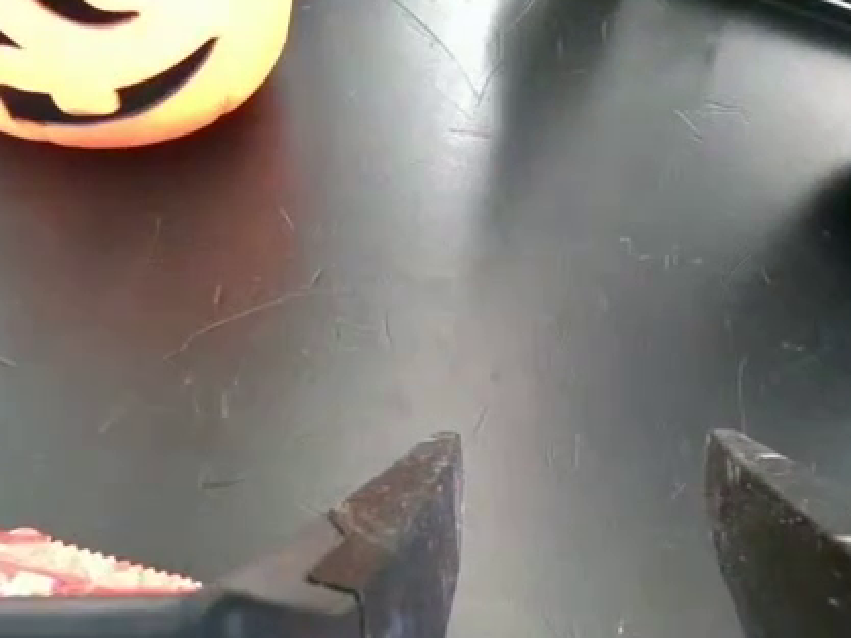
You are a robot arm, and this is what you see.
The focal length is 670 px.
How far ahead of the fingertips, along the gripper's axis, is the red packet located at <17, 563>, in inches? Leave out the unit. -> 2.5
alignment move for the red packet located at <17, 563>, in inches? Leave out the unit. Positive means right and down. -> -6.2, 2.7
